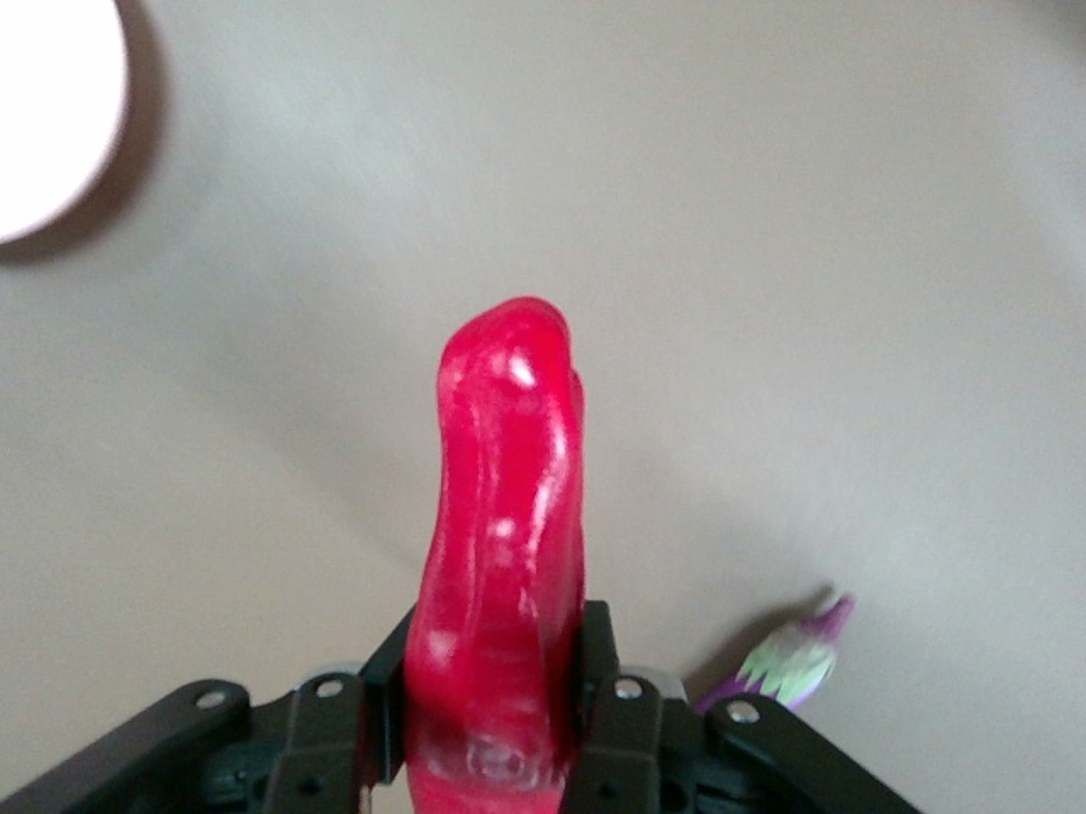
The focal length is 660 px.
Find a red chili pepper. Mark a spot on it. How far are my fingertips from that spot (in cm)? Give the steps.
Where the fingertips would meet: at (507, 662), depth ≈ 16.4 cm
Red chili pepper: at (499, 609), depth ≈ 11.3 cm
Ahead = object depth − fingertip depth = 11.3 − 16.4 = -5.1 cm
Right of the fingertips ≈ 0.2 cm
Down from the fingertips ≈ -2.8 cm
Total distance = √(ahead² + right² + down²) = √((-5.1)² + 0.2² + (-2.8)²) = 5.8 cm
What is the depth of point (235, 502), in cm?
38.8
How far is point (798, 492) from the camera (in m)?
0.378
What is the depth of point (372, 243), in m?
0.371
